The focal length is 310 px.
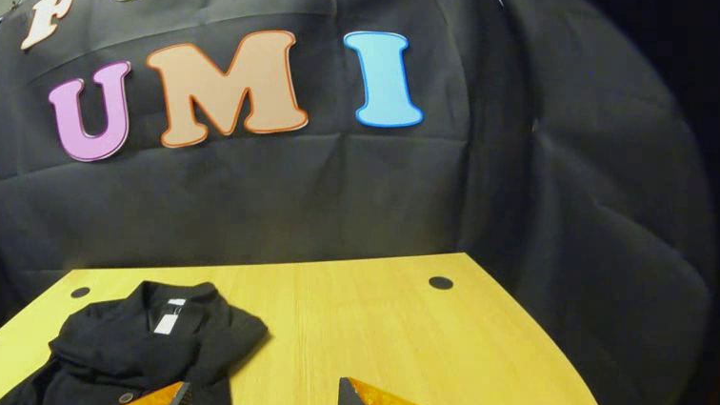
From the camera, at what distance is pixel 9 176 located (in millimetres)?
516

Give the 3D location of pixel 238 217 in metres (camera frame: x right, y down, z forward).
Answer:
(-0.304, 0.038, 0.755)

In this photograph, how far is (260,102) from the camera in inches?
27.63

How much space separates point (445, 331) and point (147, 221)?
77.8 centimetres

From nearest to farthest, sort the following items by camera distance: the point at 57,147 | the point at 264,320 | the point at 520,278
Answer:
1. the point at 264,320
2. the point at 57,147
3. the point at 520,278

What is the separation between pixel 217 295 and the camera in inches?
20.25

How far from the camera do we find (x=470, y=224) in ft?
2.818

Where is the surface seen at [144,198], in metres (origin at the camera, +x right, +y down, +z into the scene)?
(-0.553, -0.040, 0.690)

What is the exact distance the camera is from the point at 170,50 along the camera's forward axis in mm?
601

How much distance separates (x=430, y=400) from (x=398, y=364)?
8.7 centimetres

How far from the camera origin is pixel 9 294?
555mm

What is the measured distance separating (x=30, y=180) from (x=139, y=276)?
1.750 ft

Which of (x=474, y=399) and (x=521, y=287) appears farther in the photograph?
(x=521, y=287)

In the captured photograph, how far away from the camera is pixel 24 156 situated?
1.731 feet

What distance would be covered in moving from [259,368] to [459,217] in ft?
2.209

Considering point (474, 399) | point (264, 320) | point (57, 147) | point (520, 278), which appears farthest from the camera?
point (520, 278)

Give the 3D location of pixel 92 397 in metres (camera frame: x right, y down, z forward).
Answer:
(-0.331, 0.276, 0.214)

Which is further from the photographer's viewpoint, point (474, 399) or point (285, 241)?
point (285, 241)

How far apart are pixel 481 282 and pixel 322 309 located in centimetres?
38.8

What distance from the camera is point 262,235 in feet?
2.552

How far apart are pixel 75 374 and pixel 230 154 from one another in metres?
0.634

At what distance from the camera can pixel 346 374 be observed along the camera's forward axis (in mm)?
370

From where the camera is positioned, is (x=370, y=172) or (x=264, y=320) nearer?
(x=264, y=320)
